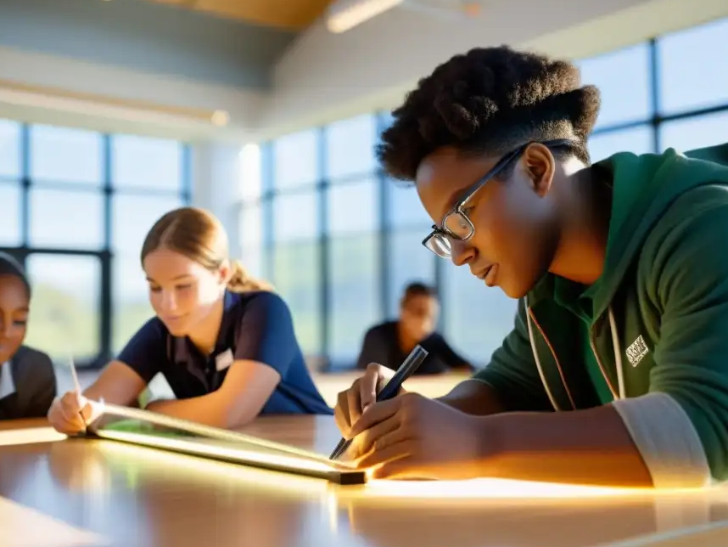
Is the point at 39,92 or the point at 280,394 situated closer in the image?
the point at 280,394

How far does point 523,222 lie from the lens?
1073 mm

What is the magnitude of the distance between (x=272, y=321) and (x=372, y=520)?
1.33m

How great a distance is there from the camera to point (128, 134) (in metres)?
10.1

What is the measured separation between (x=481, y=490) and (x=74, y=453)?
2.18 ft

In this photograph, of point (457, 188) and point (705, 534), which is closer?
point (705, 534)

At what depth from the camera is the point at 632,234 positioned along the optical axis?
1015 millimetres

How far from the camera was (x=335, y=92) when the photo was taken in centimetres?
903

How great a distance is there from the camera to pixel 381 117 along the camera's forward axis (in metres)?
9.12

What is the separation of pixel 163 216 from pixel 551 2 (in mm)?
5334

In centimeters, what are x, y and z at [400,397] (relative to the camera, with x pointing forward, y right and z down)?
(92, 4, 13)

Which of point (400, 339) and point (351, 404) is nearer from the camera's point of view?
point (351, 404)

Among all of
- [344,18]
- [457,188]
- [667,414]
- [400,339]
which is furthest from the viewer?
[344,18]

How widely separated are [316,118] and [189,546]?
9.28m

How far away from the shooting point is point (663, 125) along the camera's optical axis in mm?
6529

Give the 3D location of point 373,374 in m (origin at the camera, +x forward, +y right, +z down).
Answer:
(1.19, 0.01, 0.14)

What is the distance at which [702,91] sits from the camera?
6305 millimetres

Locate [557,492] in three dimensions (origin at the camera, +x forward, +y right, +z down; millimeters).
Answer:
(835, 187, 211)

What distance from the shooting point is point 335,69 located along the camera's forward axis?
9.03 meters

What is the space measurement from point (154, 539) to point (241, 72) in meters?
9.50

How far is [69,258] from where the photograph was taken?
31.8ft

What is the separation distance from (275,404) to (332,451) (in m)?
0.90

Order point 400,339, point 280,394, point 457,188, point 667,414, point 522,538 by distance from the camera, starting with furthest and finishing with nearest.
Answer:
1. point 400,339
2. point 280,394
3. point 457,188
4. point 667,414
5. point 522,538
